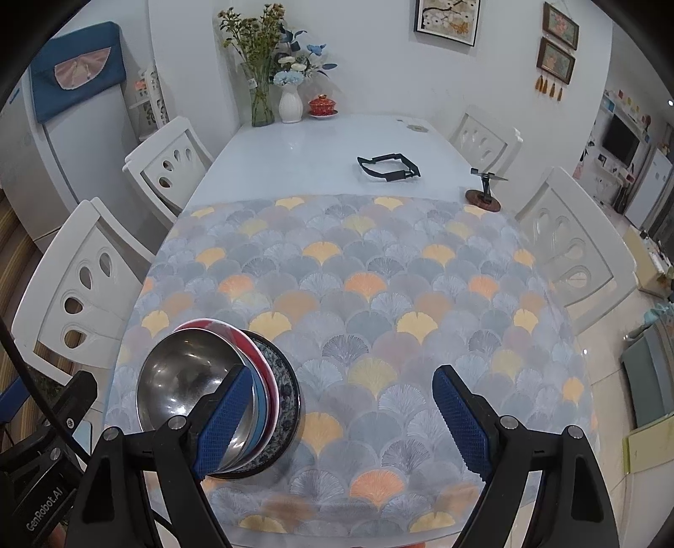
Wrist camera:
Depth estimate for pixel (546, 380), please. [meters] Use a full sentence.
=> Pixel (546, 380) is at a depth of 0.270 m.
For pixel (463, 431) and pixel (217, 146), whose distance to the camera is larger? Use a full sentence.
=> Comparing how far pixel (463, 431) and pixel (217, 146) are from the camera, the farther is pixel (217, 146).
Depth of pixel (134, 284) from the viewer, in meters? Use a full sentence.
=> Measured from the camera, pixel (134, 284) is 0.442 m away.
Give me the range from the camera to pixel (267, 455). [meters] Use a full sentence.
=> Seen from the camera, pixel (267, 455) lies at a depth of 0.221 m.
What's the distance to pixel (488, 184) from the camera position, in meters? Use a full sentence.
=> Looking through the camera, pixel (488, 184) is about 0.487 m away.
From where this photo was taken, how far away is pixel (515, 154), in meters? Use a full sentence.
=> The camera is separated from pixel (515, 154) by 0.532 m.
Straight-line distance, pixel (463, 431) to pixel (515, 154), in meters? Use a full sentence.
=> Pixel (515, 154) lies at a distance from pixel (463, 431) of about 0.799 m.
